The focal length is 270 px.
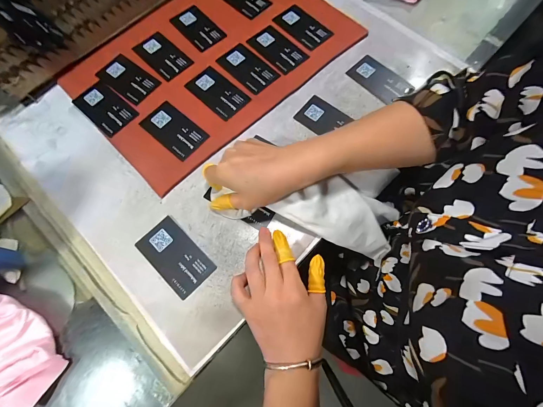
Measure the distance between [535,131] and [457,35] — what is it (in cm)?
35.7

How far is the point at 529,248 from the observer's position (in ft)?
0.487

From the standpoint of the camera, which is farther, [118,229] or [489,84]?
[118,229]

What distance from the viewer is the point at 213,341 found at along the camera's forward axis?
0.280 metres

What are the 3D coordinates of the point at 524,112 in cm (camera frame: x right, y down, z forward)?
(19.5, -7.1, 20.9)

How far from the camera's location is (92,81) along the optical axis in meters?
0.388

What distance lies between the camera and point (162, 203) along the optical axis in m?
0.334

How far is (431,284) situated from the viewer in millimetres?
187

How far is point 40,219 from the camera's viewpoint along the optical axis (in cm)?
32.9

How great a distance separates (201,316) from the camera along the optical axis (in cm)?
28.8

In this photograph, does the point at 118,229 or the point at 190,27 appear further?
the point at 190,27

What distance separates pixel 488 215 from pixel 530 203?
0.075 feet

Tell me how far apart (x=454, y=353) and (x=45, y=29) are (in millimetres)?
533

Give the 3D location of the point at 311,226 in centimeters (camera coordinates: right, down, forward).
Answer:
(4.5, 2.5, 30.4)

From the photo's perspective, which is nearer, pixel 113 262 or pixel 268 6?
pixel 113 262

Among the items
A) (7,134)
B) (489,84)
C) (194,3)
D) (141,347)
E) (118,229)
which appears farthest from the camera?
(194,3)

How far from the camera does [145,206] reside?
0.334 m

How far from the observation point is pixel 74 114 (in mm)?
377

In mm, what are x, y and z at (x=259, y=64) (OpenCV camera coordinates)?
(-18, -201, 391)

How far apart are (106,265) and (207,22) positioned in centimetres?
38.3

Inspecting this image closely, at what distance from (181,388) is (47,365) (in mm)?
133

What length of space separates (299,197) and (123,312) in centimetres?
22.9

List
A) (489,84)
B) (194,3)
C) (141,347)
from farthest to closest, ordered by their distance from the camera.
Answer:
(194,3) > (141,347) > (489,84)
